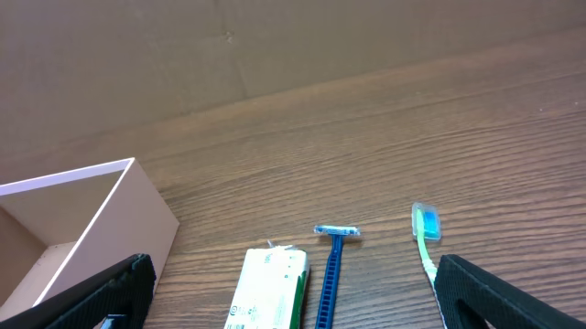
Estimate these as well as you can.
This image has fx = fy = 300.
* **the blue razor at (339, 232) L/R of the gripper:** right
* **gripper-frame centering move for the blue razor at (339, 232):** right 0.046 metres and down 0.108 metres
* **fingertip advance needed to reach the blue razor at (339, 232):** 0.160 metres
